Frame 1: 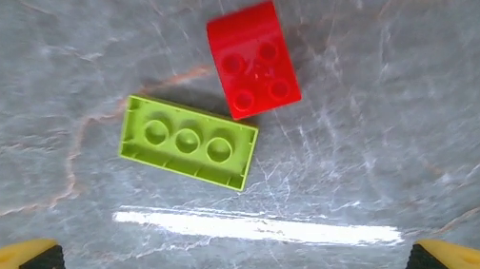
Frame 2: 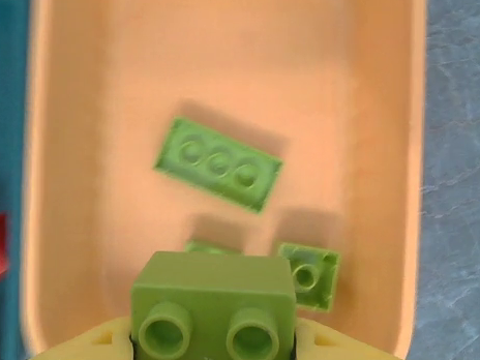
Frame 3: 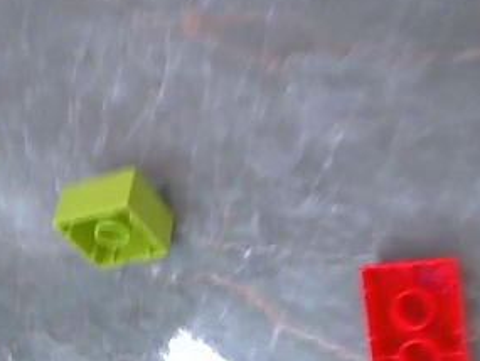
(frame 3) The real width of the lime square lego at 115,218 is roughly 44 mm.
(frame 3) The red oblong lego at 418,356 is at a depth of 215 mm.
